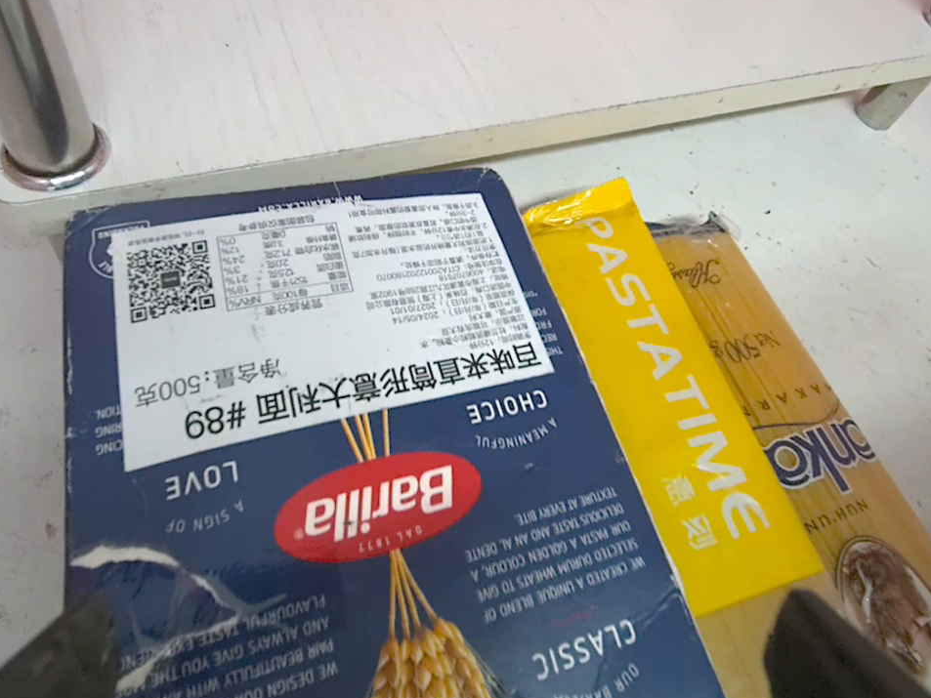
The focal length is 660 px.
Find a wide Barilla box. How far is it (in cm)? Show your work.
Pixel: (359, 551)
Opposite edges: (67, 553), (646, 512)
Apparent size = sqrt((646 - 67)**2 + (553 - 512)**2) = 580 px
Physical size ~ 13.9 cm
Depth = focal length * physical size / apparent size = 660 * 13.9 / 580 = 15.8 cm
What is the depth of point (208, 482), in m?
0.154
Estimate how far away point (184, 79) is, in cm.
23.9
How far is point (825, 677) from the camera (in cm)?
7.9
